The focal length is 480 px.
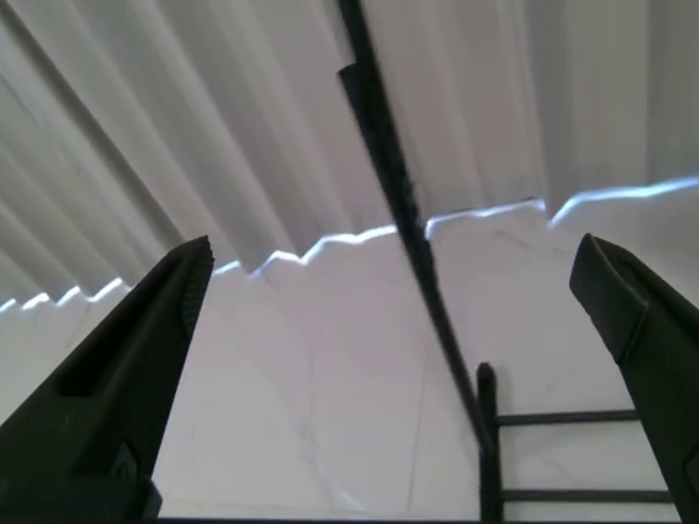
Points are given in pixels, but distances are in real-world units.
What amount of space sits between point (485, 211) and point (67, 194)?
1322 mm

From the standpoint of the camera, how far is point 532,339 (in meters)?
0.996

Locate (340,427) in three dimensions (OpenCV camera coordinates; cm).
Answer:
(-2.0, 35.2, 100.1)

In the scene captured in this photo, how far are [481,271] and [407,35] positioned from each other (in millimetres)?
595

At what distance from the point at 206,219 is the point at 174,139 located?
29.5 cm

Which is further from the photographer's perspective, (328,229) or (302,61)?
(328,229)

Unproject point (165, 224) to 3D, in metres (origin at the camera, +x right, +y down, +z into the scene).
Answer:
(-0.615, -0.123, 1.582)

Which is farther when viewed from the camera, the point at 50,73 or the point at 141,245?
the point at 141,245

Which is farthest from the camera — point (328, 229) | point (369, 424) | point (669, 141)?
point (328, 229)

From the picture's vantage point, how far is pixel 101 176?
141.1 centimetres

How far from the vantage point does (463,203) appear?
1396mm

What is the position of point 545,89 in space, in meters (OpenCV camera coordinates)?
(0.471, -0.414, 1.124)

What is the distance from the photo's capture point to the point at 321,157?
1368 mm

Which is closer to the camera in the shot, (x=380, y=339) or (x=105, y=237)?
(x=380, y=339)

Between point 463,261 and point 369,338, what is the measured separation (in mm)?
327

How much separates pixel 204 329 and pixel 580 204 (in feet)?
3.629

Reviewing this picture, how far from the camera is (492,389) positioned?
3.020ft

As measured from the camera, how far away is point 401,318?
46.12 inches

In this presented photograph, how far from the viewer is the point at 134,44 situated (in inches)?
46.69

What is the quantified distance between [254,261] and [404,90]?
2.355 feet

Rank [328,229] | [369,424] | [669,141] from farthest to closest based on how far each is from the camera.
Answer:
1. [328,229]
2. [669,141]
3. [369,424]

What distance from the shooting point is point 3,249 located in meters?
1.731

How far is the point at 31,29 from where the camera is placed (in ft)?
3.822
